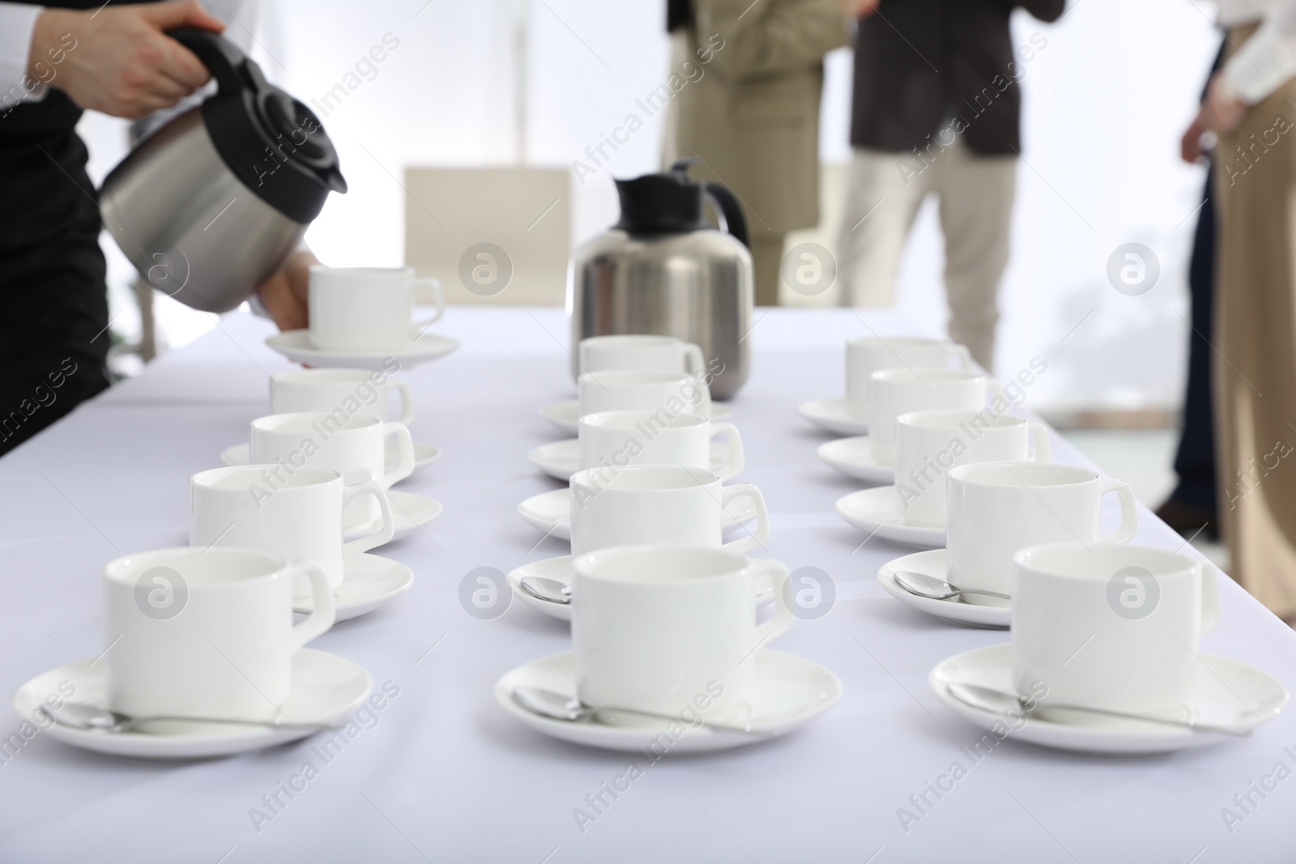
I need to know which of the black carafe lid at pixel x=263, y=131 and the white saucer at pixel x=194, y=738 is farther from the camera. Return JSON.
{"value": "black carafe lid"}
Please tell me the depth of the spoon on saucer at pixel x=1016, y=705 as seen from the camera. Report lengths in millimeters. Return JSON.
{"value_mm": 854}
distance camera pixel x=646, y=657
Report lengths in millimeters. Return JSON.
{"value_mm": 842}
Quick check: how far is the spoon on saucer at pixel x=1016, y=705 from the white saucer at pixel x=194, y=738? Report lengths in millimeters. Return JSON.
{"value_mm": 343}
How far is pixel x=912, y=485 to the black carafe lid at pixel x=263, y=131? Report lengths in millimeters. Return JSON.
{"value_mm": 534}
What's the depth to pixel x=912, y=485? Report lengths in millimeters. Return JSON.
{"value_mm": 1127}
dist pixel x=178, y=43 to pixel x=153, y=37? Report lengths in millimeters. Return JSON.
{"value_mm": 18}
